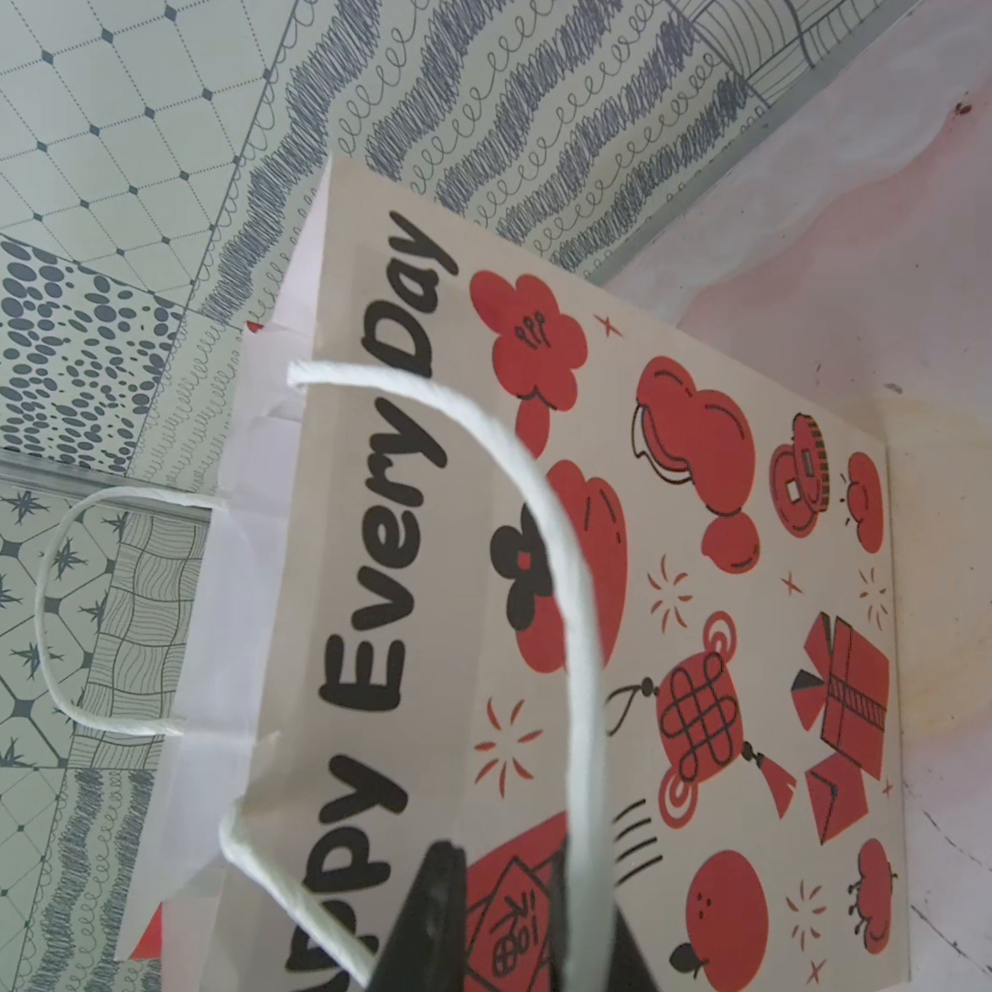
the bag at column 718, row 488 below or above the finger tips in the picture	Above.
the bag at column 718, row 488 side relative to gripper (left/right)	Right.
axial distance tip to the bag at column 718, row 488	13.1 cm.
